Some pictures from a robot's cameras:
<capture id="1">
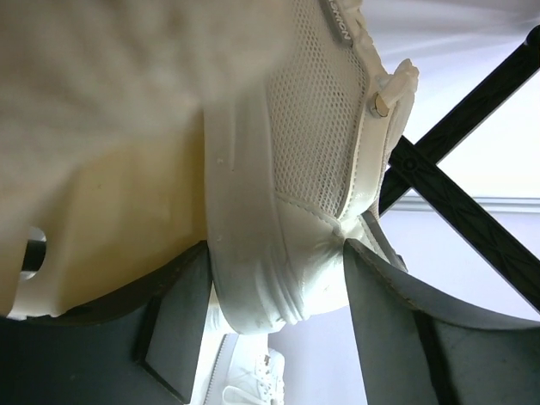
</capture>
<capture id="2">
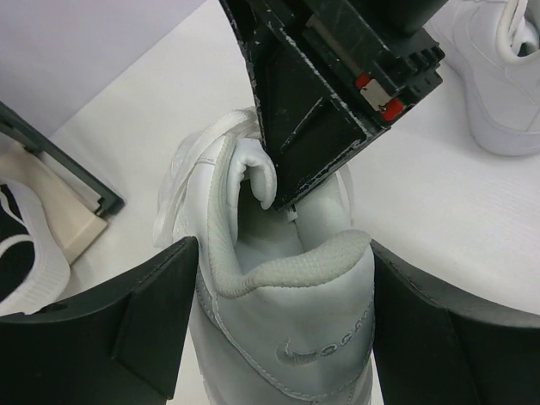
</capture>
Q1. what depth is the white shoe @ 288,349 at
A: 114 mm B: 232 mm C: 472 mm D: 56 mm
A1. A

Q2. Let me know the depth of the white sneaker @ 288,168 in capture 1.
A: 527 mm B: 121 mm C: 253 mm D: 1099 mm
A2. B

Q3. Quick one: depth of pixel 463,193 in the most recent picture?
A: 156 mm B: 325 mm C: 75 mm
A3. B

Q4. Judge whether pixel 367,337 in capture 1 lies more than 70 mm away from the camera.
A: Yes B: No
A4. A

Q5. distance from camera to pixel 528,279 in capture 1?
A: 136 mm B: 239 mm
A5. B

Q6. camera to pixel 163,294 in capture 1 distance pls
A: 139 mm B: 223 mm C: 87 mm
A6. C

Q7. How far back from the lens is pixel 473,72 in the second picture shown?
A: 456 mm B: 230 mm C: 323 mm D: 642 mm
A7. C

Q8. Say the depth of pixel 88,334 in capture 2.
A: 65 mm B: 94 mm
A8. A

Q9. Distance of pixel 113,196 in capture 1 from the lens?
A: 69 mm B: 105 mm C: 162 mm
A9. B

